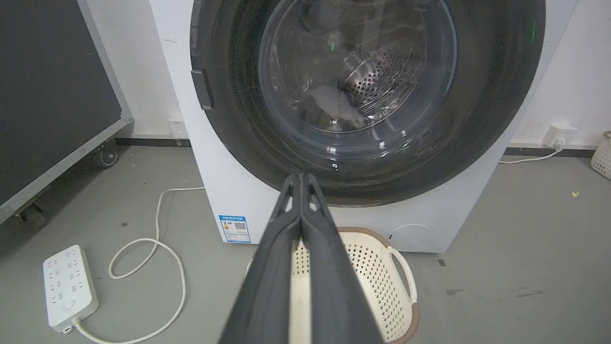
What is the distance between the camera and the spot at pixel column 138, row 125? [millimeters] Somewhere near 1121 millimeters.
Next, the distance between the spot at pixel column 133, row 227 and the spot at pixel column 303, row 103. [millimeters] Straight line: 719 millimeters.
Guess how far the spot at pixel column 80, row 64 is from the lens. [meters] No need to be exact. Around 0.83 meters.
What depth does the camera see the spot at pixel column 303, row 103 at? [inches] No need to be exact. 17 inches or so.
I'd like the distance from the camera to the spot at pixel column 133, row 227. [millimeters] Looks like 755 millimeters.
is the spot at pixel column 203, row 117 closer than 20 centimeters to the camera No
